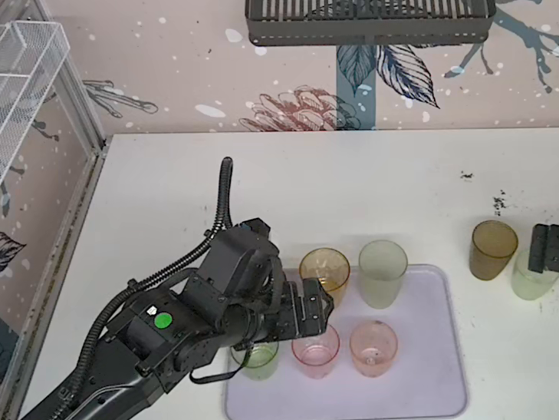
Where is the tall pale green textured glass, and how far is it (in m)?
(380, 276), 0.935 m
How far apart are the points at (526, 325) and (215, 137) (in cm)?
74.7
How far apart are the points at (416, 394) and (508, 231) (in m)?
0.310
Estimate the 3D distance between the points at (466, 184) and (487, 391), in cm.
43.0
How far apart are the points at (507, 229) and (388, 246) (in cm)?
21.4
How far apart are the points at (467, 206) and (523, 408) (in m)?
0.400
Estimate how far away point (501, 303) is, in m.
0.969
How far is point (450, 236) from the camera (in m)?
1.069
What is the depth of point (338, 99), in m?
1.212
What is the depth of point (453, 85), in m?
1.190
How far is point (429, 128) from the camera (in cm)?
125.2
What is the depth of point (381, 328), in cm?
85.4
